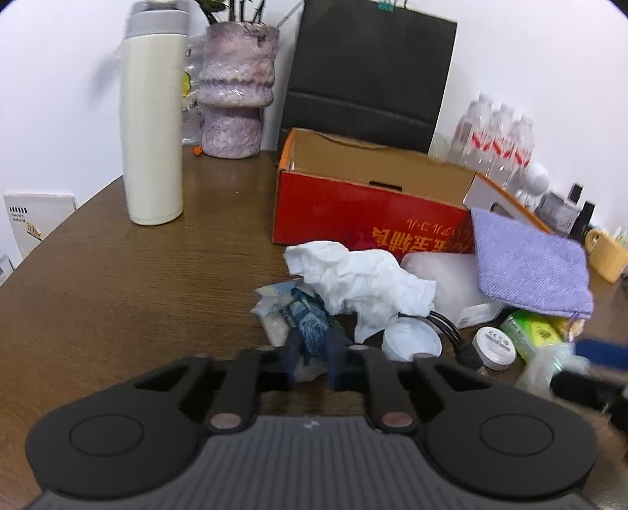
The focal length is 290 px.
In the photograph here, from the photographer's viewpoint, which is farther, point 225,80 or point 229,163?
point 229,163

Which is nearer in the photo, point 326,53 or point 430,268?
point 430,268

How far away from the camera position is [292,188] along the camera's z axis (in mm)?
231

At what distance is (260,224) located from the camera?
30.1 cm

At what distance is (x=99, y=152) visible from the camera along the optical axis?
21.01 inches

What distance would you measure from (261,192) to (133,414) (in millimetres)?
342

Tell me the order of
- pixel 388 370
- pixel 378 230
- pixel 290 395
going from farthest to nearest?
pixel 378 230, pixel 290 395, pixel 388 370

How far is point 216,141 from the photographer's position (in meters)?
0.45

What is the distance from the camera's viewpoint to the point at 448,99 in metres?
0.49

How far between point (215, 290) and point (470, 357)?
0.617 ft

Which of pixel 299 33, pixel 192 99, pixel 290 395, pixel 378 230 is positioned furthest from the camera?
pixel 192 99

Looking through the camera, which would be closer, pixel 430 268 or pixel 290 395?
pixel 290 395

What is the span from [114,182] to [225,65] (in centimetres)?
24.2

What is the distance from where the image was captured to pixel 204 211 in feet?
1.01

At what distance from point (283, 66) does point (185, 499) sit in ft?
1.88

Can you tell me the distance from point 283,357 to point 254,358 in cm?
1.0

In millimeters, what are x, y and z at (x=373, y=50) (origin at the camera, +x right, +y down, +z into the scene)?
(94, -336, 368)

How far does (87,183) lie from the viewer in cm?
58.0

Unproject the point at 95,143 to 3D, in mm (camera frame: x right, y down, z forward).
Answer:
(-532, -291, 519)

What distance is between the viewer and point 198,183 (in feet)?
1.21

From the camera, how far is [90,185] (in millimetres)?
582

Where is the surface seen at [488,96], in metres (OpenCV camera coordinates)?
(0.358, -0.342, 0.451)

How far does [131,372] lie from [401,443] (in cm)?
15.7
